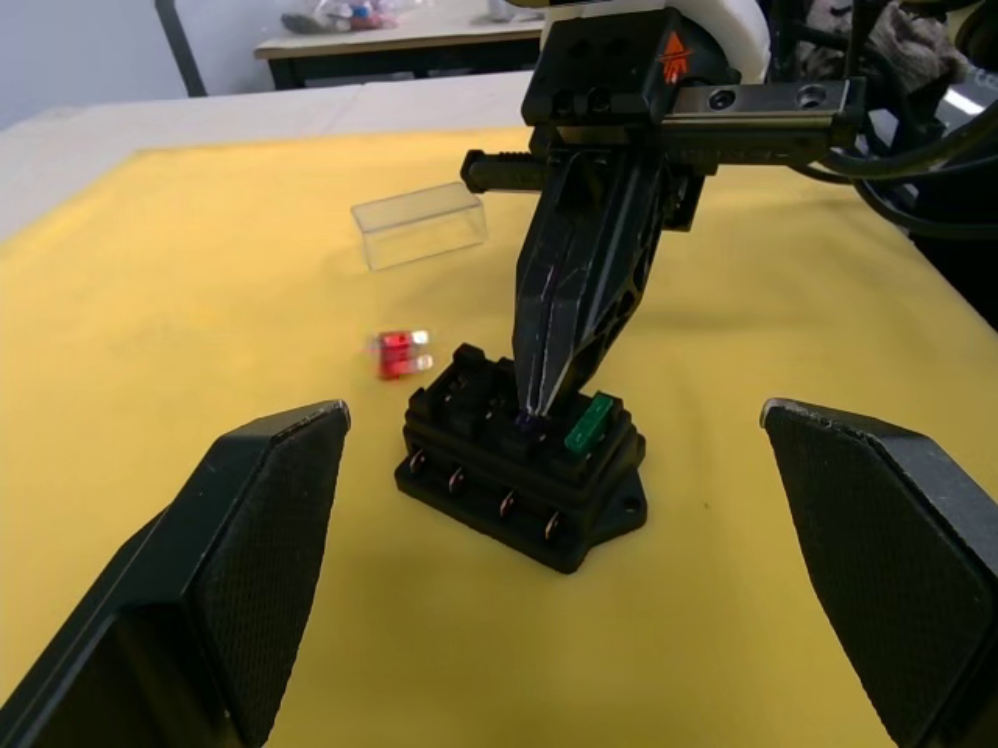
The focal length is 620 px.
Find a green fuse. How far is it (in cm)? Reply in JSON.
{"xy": [588, 426], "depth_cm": 16.4}
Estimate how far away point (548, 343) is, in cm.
15.3
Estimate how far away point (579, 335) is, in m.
0.15
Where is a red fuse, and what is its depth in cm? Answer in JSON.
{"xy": [401, 352], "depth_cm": 24.3}
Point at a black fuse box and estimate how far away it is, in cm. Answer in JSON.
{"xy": [523, 485], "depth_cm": 16.9}
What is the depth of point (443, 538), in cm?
18.7
